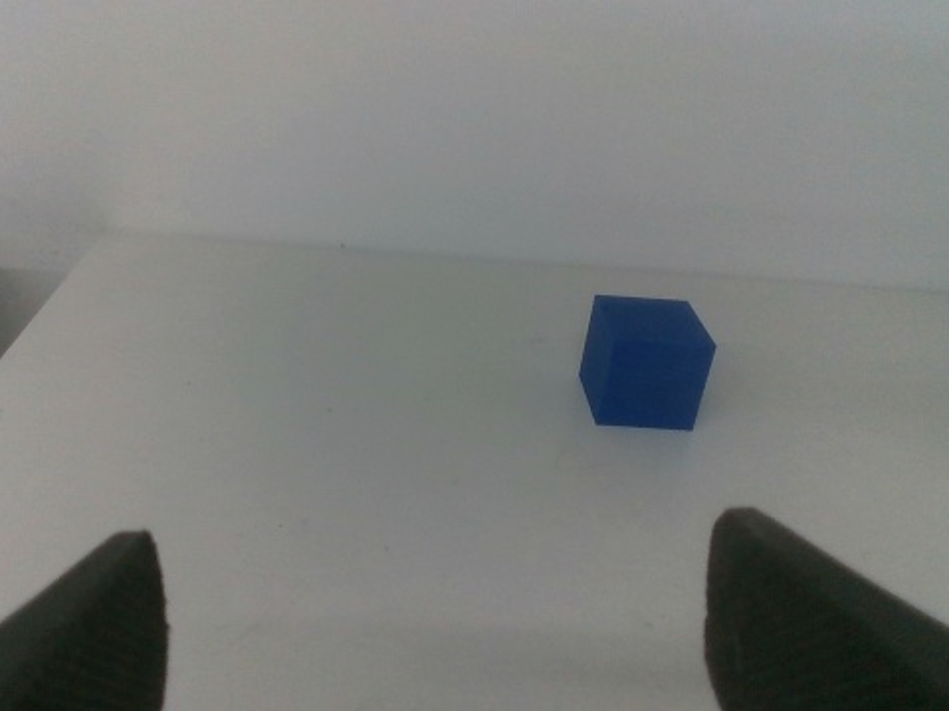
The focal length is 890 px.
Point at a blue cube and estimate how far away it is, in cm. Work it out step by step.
Location: (648, 343)
Edges: (643, 427), (651, 300)
Size in the image = √((651 − 643)² + (427 − 300)²) = 127 px
True size ≈ 6.6 cm
Distance = focal length × true size / size in the image = 890 × 6.6 / 127 = 46.3 cm
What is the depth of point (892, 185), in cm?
62.1
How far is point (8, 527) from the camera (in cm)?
37.1
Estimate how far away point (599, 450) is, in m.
0.444
